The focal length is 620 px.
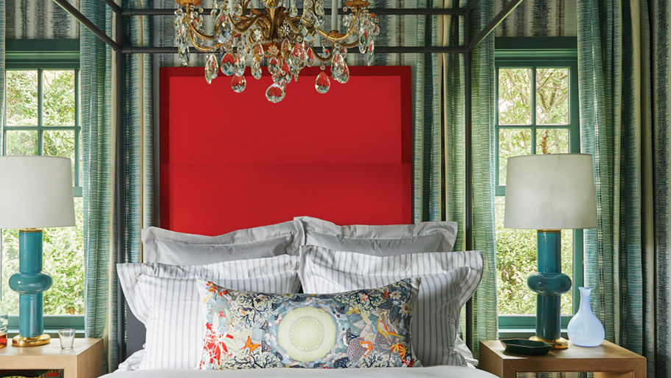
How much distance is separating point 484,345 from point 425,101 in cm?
128

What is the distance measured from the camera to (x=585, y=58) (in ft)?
11.0

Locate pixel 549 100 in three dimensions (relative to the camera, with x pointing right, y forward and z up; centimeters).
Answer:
(119, 356, 49)

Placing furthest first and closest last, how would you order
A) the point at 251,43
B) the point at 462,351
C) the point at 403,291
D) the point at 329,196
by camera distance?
the point at 329,196
the point at 462,351
the point at 403,291
the point at 251,43

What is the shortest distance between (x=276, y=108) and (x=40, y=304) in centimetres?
151

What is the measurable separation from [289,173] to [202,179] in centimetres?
46

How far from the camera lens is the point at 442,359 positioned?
242cm

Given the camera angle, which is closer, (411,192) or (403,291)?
(403,291)

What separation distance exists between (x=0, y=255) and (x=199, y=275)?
137 centimetres

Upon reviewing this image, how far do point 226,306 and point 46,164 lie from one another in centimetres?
120

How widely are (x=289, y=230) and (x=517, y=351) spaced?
3.84 feet

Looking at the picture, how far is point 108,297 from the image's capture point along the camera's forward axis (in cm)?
316

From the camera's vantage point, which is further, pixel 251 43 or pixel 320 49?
pixel 320 49

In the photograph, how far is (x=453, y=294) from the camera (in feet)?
8.38

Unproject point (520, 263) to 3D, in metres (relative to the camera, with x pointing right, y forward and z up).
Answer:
(1.04, 3.57, -0.42)

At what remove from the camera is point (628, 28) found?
3379mm

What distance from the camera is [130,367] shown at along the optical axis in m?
2.50

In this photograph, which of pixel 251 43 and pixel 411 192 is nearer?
pixel 251 43

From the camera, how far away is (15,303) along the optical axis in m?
3.36

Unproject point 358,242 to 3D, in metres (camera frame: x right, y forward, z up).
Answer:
(0.11, 2.91, -0.25)

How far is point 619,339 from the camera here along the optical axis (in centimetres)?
329

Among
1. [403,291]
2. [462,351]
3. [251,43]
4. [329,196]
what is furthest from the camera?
[329,196]

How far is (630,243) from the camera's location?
332 centimetres
